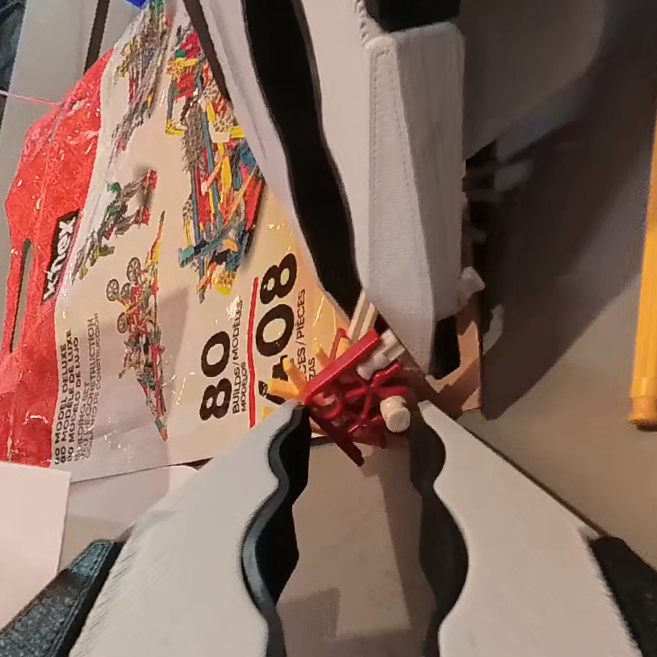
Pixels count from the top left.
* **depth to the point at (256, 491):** 10cm
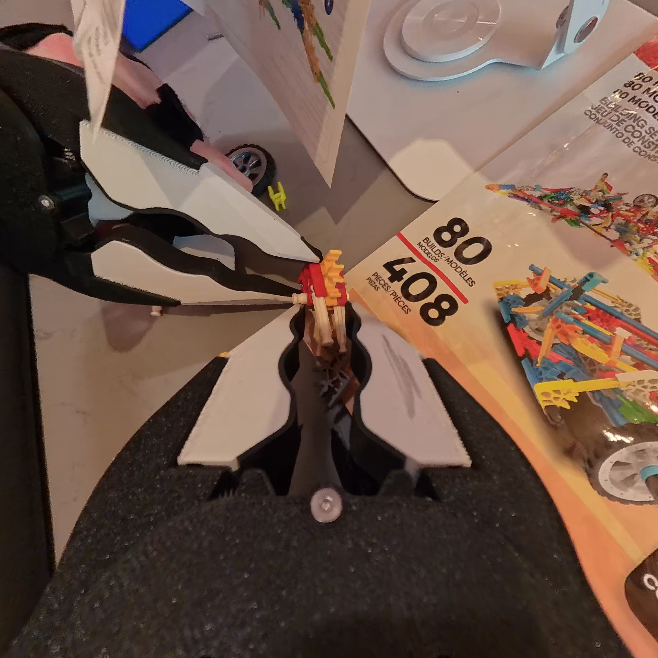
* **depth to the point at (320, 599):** 4cm
